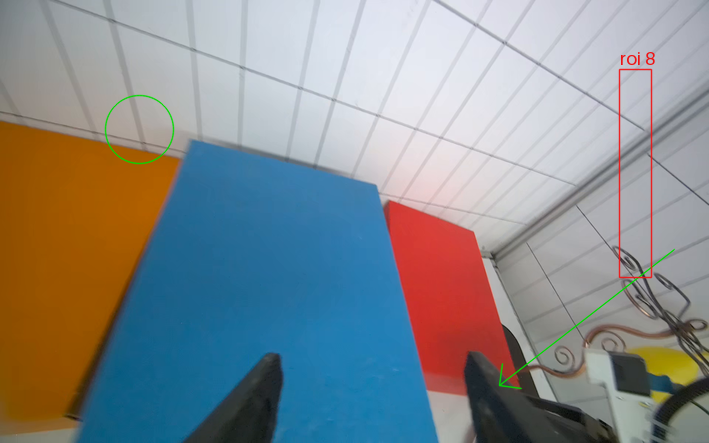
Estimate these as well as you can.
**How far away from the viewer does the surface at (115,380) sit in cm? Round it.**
17

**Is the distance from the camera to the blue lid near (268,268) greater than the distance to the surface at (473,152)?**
no

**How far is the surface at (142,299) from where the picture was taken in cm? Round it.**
20

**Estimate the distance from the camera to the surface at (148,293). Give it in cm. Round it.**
20

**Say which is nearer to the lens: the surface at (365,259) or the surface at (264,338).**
surface at (264,338)

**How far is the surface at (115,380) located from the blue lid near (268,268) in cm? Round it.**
12

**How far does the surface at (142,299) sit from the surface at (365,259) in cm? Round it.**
21

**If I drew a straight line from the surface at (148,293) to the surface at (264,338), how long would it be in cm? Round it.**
10

